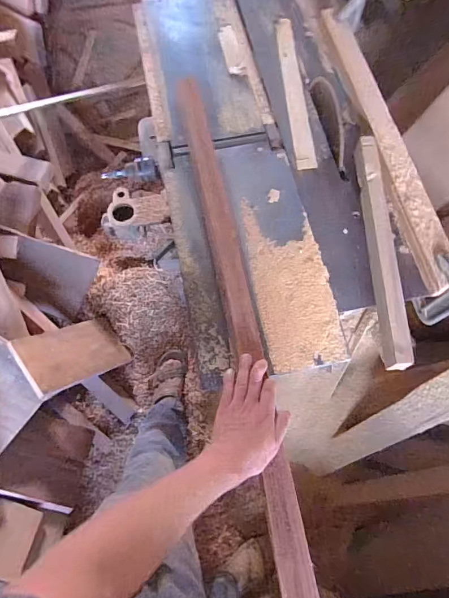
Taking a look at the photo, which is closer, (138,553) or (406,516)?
(138,553)

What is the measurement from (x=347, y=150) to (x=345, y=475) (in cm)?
85.0

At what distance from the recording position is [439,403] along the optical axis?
79.3 centimetres

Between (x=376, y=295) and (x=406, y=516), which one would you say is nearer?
(x=376, y=295)

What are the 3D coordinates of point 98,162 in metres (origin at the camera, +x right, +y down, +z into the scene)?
(-0.480, -0.521, 1.488)

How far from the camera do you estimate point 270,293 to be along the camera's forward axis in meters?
0.713

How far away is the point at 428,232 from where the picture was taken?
2.329 ft

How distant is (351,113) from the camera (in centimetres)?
84.7

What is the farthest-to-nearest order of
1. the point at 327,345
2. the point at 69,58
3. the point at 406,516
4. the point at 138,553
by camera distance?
the point at 69,58, the point at 406,516, the point at 327,345, the point at 138,553

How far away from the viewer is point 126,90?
1.734m

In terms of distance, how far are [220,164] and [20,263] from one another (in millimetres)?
722

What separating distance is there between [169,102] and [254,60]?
0.760 feet

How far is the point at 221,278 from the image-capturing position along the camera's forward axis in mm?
697

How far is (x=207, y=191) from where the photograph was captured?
29.67 inches

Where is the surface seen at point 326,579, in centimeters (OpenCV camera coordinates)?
(27.8, 76.7, 106.9)

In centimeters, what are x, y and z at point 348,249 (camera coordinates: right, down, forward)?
(23.5, -9.4, 74.3)

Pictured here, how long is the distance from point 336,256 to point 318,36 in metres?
0.593

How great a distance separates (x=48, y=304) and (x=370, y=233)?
98.1 centimetres

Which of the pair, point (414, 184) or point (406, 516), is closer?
point (414, 184)

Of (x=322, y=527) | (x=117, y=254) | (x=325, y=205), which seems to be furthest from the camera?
(x=117, y=254)

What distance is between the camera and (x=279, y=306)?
0.704 metres

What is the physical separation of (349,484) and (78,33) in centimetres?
242.0

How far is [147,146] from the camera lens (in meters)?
1.043
